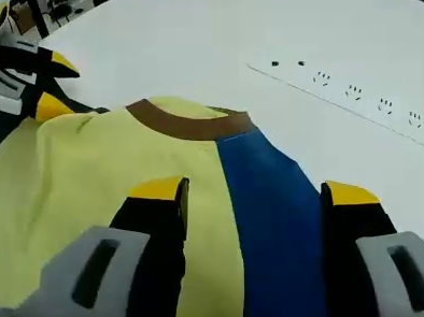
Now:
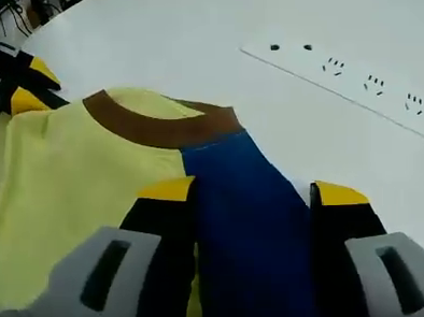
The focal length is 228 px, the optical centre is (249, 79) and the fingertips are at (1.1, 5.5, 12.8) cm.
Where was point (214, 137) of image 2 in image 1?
[237, 132]
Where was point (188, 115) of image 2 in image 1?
[217, 116]
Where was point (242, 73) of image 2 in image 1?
[250, 85]
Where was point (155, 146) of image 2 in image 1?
[194, 140]
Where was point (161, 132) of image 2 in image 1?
[197, 130]
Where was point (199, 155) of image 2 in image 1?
[228, 145]
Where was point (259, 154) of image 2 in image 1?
[273, 148]
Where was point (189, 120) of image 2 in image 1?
[218, 120]
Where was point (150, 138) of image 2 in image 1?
[188, 134]
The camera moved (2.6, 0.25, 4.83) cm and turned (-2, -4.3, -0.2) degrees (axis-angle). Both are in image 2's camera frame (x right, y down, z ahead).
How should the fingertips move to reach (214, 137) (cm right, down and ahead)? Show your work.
In image 1: (237, 132)
Lens distortion: small
Corrected for the turn = (237, 132) rotated by (2, 4.3, 0.2) degrees = (254, 124)
Shift in x = 254 − 214 = 40 px
Pixels from centre = 254 − 249 = 5 px
Depth = (focal length × move right − pixels from centre × move ahead) / shift = (228 × 2.6 − 5 × 4.83) / 40 = (592.8 − 24.15) / 40 = 568.65 / 40 = 14.2 cm
Right of the camera = (x − centre x) × depth / focal length = (214 − 249) × 14.2 / 228 = -2.2 cm
Down from the camera = (y − centre y) × depth / focal length = (137 − 79) × 14.2 / 228 = 3.6 cm
From the fingertips = (right, down, depth) − fingertips = (-2.2, 3.6, 14.2) − (1.1, 5.5, 12.8) = (-3.3, -1.9, 1.4) cm
Between the fingers? no
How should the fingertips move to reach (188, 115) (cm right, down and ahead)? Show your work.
In image 1: (217, 116)
Lens distortion: small
Corrected for the turn = (217, 116) rotated by (2, 4.3, 0.2) degrees = (234, 108)
Shift in x = 234 − 188 = 46 px
Pixels from centre = 234 − 249 = -15 px
Depth = (focal length × move right − pixels from centre × move ahead) / shift = (228 × 2.6 − (-15) × 4.83) / 46 = (592.8 − (-72.45)) / 46 = 665.25 / 46 = 14.5 cm
Right of the camera ≈ -4.0 cm
Down from the camera ≈ 2.4 cm
From the fingertips = (right, down, depth) − fingertips = (-4.0, 2.4, 14.5) − (1.1, 5.5, 12.8) = (-5.1, -3.1, 1.7) cm
Between the fingers? no
